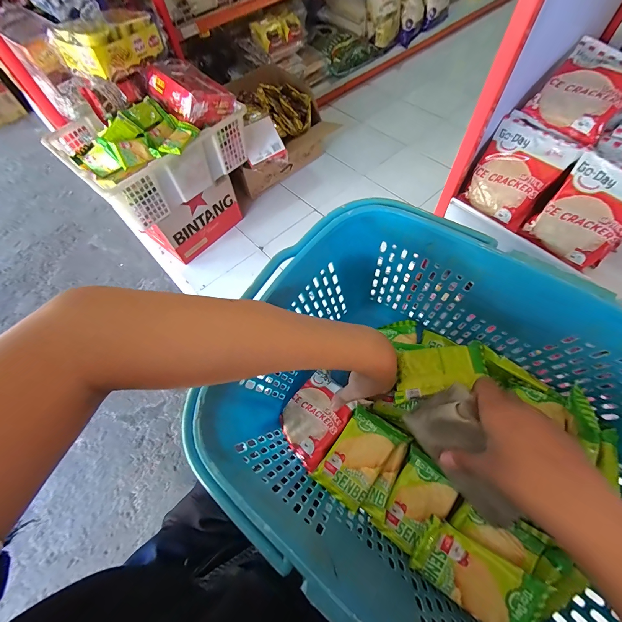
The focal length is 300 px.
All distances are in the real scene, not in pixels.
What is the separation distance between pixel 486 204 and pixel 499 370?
0.685 feet

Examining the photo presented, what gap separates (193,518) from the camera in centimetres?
38.1

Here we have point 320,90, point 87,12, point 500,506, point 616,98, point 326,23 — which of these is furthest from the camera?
point 326,23

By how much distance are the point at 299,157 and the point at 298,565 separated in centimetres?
145.8

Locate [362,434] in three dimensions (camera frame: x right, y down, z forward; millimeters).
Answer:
(56, 136, 328)

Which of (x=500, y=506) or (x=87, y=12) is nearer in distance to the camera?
(x=500, y=506)

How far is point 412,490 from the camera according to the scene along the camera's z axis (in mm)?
313

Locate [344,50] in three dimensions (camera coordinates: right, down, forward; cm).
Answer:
(17.7, -137.7, 157.1)

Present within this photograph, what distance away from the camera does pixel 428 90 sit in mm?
1613

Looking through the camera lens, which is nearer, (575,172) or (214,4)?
(575,172)

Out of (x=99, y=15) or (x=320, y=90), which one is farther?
(x=320, y=90)

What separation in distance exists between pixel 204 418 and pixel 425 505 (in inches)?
9.55

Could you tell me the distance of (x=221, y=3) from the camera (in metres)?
1.14

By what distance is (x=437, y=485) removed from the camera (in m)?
0.31

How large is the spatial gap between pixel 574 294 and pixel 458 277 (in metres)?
0.09

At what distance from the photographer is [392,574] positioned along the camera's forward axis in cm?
24.9

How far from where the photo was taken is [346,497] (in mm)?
313

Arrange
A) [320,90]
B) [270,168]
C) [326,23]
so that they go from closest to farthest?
[270,168] < [320,90] < [326,23]

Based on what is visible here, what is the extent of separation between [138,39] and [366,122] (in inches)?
48.45

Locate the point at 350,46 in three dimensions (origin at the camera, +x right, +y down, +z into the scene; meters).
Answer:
(0.210, -1.406, 1.576)

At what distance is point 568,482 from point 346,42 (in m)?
2.08

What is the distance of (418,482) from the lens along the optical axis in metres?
0.31

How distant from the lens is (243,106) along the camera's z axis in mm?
880
